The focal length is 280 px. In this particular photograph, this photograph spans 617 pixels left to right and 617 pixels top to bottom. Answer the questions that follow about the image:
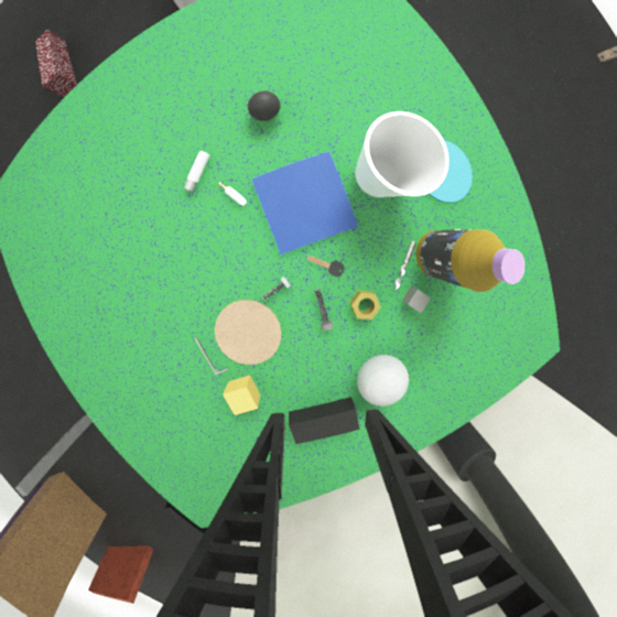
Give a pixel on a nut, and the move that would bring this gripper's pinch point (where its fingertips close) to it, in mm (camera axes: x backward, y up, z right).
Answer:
(369, 310), offset (-248, 42, 71)

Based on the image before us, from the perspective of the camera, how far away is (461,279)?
250 mm

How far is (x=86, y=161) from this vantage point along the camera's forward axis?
288mm

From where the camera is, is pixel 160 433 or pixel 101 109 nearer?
pixel 101 109

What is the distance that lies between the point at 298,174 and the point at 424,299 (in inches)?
8.57

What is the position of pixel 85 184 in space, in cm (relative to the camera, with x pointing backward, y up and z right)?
(-29.7, 18.2, -32.7)

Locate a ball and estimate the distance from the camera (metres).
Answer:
[382, 380], 0.318 metres

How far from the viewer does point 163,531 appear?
1589 mm

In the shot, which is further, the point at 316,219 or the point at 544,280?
the point at 544,280

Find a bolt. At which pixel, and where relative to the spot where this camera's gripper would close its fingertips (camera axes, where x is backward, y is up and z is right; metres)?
[323,312], offset (-0.242, 0.039, 0.012)

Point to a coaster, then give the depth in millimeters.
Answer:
[248, 332], 356 millimeters

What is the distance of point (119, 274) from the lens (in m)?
0.333

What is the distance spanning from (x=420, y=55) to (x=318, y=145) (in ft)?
0.748

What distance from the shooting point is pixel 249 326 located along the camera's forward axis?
35.4 centimetres

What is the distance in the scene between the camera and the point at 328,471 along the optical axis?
426 millimetres

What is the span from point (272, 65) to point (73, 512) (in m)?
2.843

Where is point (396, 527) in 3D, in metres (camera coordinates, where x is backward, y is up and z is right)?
(-0.430, -0.438, 0.175)

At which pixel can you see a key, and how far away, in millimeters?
(332, 266), 341 millimeters

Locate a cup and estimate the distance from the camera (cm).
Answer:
[401, 157], 28.8 cm

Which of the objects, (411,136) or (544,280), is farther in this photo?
(544,280)

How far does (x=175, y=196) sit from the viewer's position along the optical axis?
313mm

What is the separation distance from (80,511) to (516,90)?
4.170 metres

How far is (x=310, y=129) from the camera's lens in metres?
0.301
